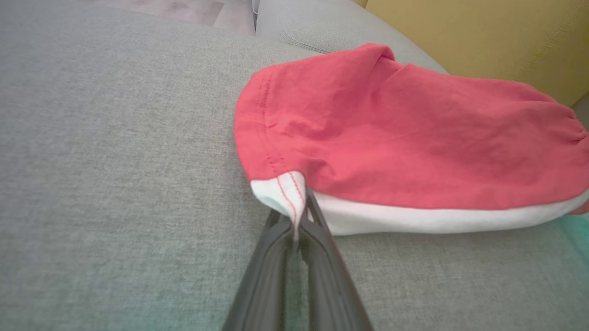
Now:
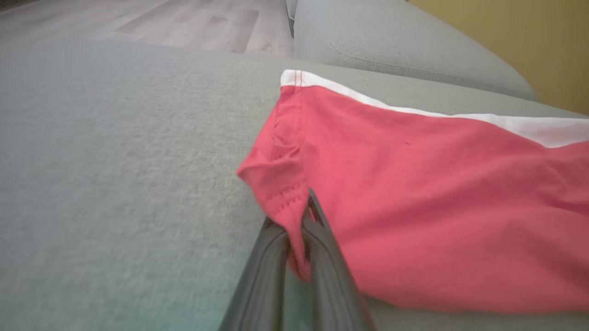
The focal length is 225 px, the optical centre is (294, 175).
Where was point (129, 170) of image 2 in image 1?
[63, 79]
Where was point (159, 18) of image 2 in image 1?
out of view
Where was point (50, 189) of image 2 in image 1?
out of view
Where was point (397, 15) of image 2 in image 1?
[348, 14]
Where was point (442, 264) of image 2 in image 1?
[320, 154]
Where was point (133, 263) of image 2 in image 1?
[57, 134]
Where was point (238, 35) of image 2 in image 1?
[199, 23]
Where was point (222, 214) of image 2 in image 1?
[143, 112]
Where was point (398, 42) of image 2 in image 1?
[344, 35]
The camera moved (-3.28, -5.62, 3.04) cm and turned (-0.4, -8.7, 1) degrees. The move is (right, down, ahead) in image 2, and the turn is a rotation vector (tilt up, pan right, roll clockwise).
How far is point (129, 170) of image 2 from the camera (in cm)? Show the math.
Same point in image 1: (63, 79)
Lens distortion: too large to triangulate
Depth ≈ 12.2 cm
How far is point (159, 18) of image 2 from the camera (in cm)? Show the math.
Same point in image 1: out of view, so can't triangulate
Depth ≈ 141.1 cm
